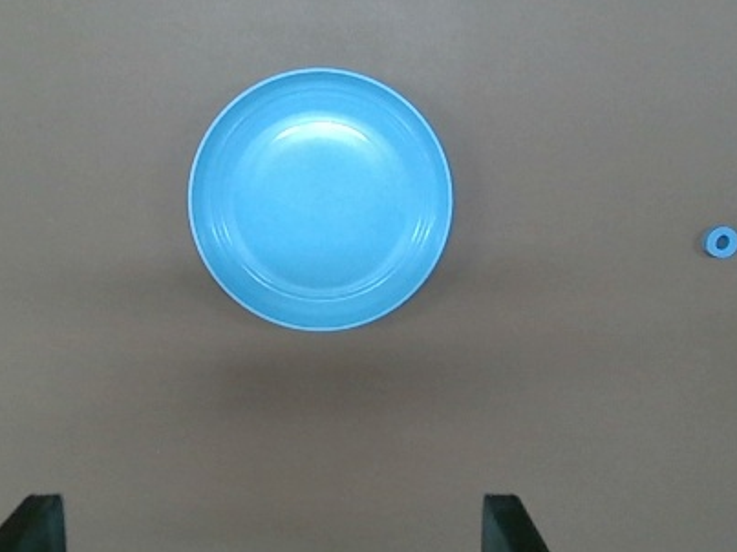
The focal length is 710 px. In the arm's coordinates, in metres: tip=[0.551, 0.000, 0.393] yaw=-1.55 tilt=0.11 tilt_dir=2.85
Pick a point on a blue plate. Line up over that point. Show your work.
Blue plate: pixel (320, 187)
Spot straight below the gripper: (324, 223)
Offset right in the picture ≈ -0.002 m
Offset up in the picture ≈ 0.029 m
Picture right, in the arm's axes = (cos(yaw), sin(yaw)) = (cos(-1.55), sin(-1.55)) = (0.021, -1.000)
Picture up, in the arm's axes = (-sin(yaw), cos(yaw)) = (1.000, 0.021)
Move = offset right * picture right + offset up * picture up = -0.002 * (0.021, -1.000) + 0.029 * (1.000, 0.021) = (0.029, 0.003) m
Target = tip + move = (0.551, 0.000) + (0.029, 0.003) = (0.580, 0.003) m
Distance to move = sqrt(0.029^2 + 0.003^2) = 0.029 m
Lined up already (within 0.02 m)? 0.029 >= 0.02, so no
